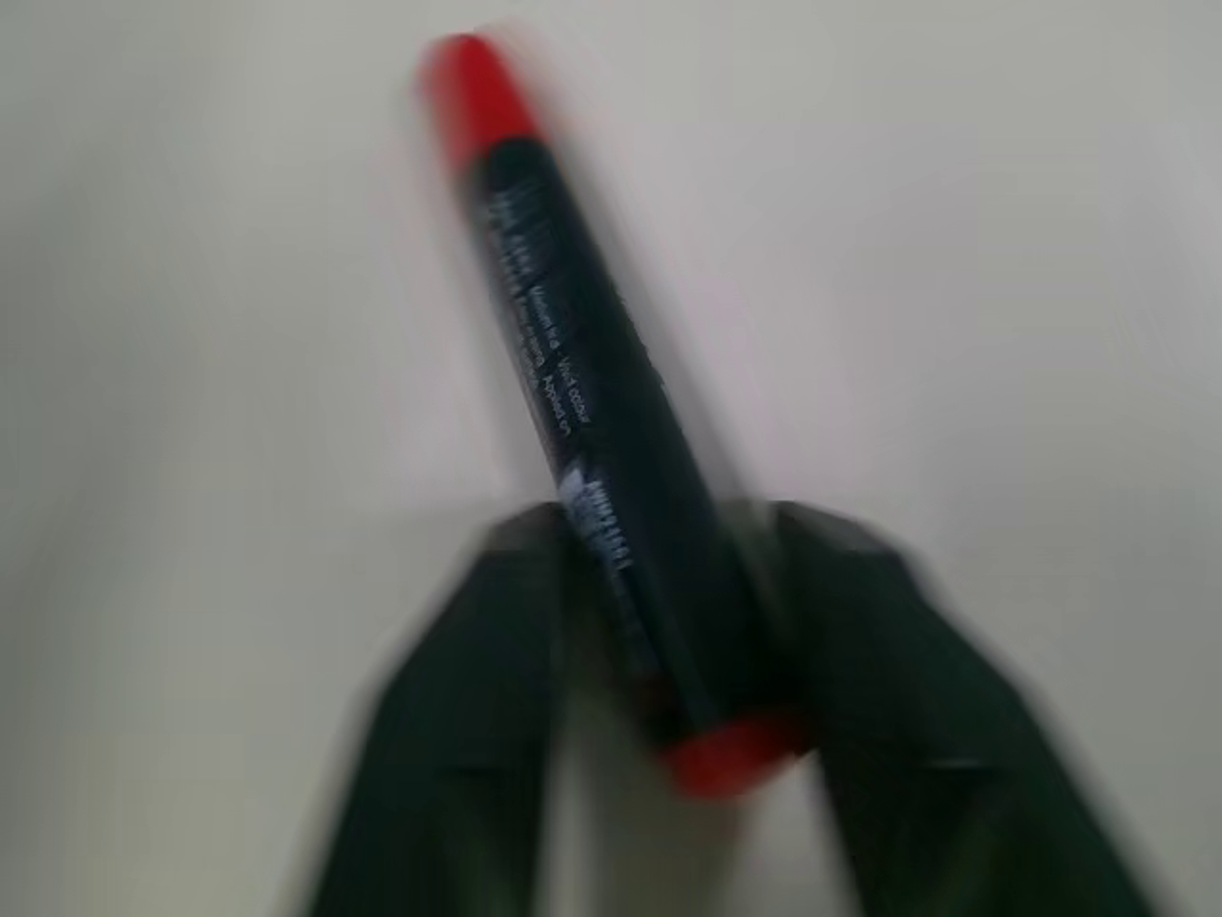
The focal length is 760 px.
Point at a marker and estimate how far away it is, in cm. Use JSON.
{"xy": [707, 682], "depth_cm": 8.1}
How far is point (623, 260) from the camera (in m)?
0.124
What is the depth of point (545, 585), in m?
0.076
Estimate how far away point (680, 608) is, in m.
0.084
